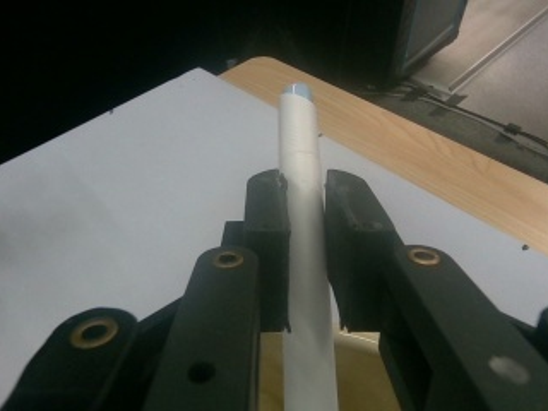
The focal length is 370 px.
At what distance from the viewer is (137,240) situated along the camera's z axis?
0.296m

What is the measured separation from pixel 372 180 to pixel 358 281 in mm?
254

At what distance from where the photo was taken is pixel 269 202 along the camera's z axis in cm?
8.9

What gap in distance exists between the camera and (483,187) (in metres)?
0.340

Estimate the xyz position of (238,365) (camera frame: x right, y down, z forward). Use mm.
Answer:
(-5, 21, 49)

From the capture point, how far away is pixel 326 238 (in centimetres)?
9.6

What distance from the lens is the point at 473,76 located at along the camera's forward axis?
166.2cm

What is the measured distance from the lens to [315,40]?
4.578 ft

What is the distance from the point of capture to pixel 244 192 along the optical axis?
32.3 centimetres

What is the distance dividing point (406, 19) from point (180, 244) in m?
1.349

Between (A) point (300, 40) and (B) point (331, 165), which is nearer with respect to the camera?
(B) point (331, 165)

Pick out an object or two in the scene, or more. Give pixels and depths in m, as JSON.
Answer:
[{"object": "white pen", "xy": [303, 223], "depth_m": 0.096}]

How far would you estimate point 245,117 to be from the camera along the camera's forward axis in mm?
391

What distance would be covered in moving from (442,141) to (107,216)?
33.2 cm

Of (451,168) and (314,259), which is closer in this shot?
(314,259)

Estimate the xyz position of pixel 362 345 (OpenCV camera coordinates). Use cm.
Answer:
(2.9, 4.6, 12.3)

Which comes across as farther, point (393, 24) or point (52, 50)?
point (393, 24)

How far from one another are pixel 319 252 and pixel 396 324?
27 millimetres
